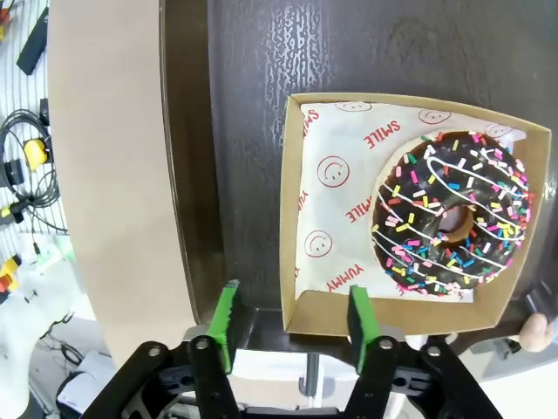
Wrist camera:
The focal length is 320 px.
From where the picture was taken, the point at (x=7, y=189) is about 57.9 centimetres away.
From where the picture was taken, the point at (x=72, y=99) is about 37.0 centimetres away.
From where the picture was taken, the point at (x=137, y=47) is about 34.2 centimetres away.
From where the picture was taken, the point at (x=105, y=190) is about 41.8 centimetres away.
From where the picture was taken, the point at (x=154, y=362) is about 8.9 centimetres away.
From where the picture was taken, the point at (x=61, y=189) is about 42.2 centimetres away.
